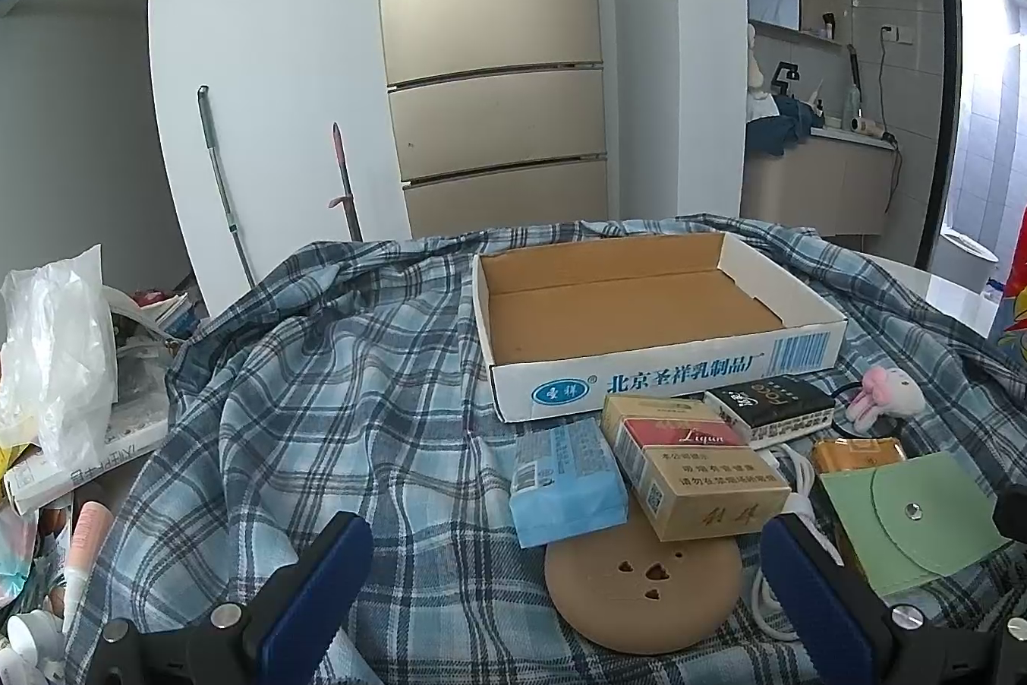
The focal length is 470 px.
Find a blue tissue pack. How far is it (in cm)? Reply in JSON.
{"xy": [568, 487], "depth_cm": 16.6}
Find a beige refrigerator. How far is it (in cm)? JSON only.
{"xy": [472, 124], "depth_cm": 96.7}
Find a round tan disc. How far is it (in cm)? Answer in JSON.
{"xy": [632, 591], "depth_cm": 16.3}
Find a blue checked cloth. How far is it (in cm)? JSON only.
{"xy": [341, 388], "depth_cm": 30.5}
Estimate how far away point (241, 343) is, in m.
0.314
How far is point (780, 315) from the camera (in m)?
0.351
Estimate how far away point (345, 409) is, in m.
0.284
